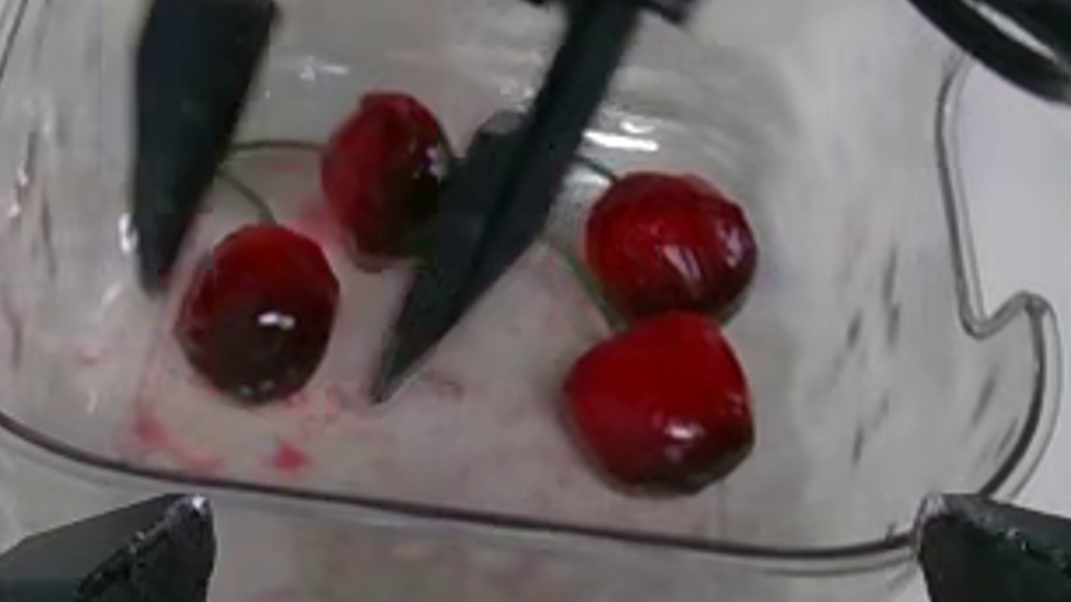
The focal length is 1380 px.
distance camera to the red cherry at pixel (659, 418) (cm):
23.1
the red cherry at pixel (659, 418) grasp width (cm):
2.9
